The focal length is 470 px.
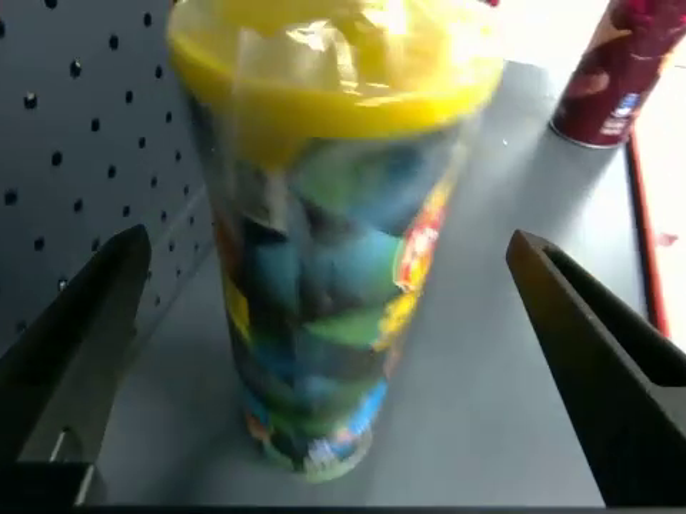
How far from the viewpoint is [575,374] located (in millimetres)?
104

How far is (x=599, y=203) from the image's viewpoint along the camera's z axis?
0.395 metres

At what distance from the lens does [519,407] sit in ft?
0.878

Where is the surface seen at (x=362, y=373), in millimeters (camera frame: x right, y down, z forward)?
(6, 41, 165)

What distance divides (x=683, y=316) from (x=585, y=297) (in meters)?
0.275

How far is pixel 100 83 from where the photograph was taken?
0.209m

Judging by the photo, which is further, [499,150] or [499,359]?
[499,150]

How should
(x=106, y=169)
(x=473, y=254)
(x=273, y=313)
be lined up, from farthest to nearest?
(x=473, y=254), (x=106, y=169), (x=273, y=313)

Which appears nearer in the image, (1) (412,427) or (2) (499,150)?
(1) (412,427)

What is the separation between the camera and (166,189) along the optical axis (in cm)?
28.2

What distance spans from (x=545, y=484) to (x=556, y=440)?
26 mm

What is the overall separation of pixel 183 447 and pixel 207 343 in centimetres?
6.7

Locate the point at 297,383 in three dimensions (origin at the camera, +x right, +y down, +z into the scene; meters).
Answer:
(-0.016, 0.045, 0.163)

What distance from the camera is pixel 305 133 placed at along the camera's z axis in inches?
3.53

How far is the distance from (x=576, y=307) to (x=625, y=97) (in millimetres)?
387

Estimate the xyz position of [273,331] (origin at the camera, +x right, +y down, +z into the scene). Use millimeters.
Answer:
(-22, 23, 144)

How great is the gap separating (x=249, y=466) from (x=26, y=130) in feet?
0.617

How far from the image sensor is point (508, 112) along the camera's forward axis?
498mm

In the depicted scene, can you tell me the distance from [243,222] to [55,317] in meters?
0.047

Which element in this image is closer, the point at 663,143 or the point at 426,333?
the point at 426,333

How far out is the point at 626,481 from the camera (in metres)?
0.089

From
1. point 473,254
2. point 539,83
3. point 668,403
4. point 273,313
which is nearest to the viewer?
point 668,403

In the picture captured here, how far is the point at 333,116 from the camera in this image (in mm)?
87
